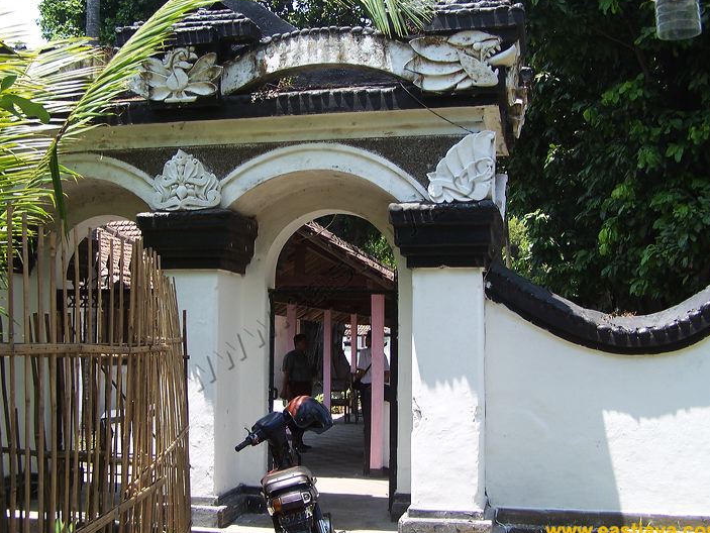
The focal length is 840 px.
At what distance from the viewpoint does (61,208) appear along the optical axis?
11.4 feet

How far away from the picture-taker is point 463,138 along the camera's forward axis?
6.23 metres

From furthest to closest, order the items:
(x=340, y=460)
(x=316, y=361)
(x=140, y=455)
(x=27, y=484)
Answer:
(x=316, y=361), (x=340, y=460), (x=140, y=455), (x=27, y=484)

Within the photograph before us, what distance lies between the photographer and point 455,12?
239 inches

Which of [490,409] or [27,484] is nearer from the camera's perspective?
[27,484]

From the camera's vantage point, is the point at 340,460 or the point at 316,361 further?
the point at 316,361

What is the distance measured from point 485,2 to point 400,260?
2243 millimetres

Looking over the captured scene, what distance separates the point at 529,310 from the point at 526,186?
7109 mm

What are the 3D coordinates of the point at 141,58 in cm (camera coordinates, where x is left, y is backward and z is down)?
(103, -402, -101)

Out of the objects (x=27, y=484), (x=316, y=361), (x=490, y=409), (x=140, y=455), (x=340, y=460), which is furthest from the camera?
(x=316, y=361)

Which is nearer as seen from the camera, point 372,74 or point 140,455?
point 140,455

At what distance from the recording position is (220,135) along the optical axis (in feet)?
21.8

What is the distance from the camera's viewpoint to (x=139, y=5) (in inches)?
711

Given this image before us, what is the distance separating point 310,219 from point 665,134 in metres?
5.32

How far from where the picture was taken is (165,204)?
6.66m

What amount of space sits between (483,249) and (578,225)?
6.94 metres

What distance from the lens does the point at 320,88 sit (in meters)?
6.60

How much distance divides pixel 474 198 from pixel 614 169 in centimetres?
578

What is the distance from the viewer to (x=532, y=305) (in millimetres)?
6461

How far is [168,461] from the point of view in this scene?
451 cm

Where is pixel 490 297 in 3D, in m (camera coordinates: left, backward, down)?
(-1.05, -6.51, 0.24)

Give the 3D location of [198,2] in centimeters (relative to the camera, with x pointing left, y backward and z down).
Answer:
(75, -397, -126)

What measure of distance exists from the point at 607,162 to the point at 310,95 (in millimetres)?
6320
